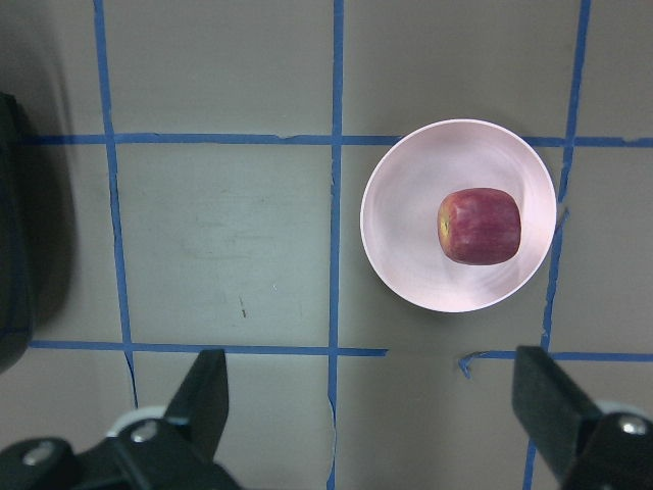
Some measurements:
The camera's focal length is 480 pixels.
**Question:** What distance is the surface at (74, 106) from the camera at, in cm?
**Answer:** 49.1 cm

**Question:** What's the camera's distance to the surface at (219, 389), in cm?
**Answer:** 13.6 cm

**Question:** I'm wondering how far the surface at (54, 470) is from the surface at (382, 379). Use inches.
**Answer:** 19.2 in

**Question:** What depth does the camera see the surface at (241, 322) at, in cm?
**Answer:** 54.0 cm

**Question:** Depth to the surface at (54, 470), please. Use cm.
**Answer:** 8.9 cm

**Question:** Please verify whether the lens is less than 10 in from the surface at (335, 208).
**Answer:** Nope

